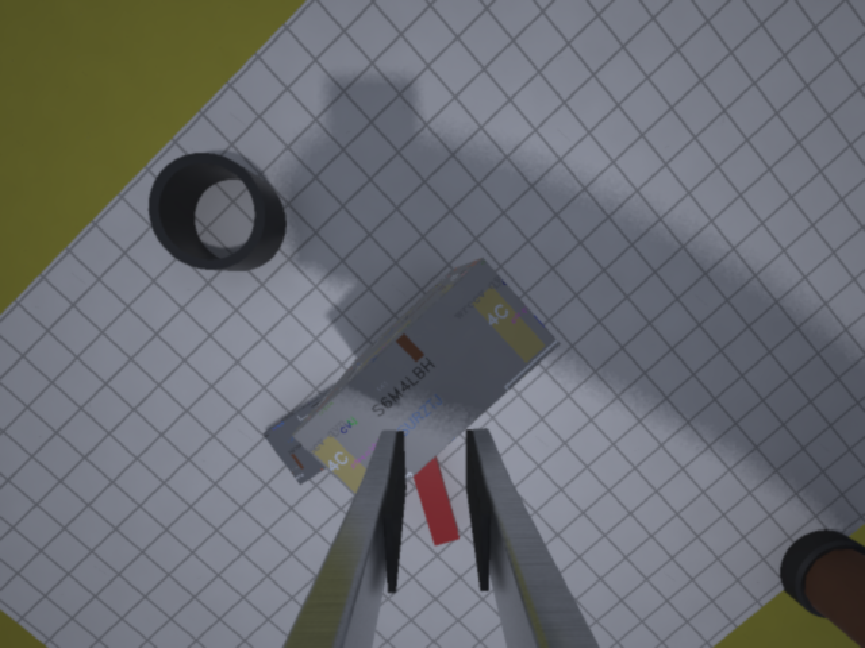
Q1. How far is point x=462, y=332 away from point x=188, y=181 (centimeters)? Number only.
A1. 29.0

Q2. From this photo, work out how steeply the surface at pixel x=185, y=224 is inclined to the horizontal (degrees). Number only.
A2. 90

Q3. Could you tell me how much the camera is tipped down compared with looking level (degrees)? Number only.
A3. 83

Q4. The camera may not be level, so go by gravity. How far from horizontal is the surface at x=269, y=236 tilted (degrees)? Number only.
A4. 90

